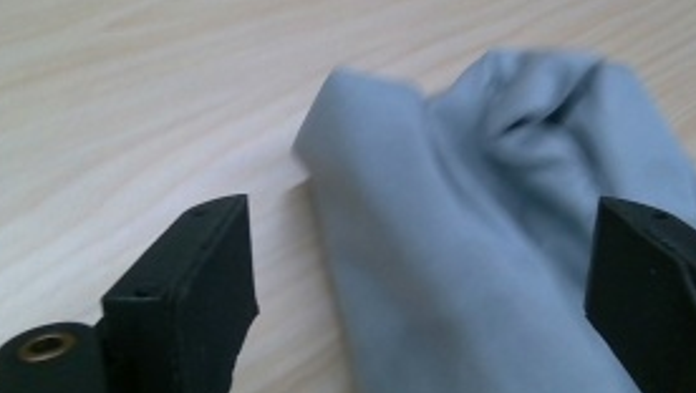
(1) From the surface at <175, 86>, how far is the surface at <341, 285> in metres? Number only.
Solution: 0.108
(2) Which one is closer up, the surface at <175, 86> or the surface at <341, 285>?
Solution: surface at <341, 285>
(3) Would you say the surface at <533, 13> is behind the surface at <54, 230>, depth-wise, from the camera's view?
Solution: yes
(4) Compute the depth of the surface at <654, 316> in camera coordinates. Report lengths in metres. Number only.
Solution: 0.077
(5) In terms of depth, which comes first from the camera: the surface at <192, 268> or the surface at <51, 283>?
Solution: surface at <192, 268>
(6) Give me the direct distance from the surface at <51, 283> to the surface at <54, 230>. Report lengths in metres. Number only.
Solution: 0.019
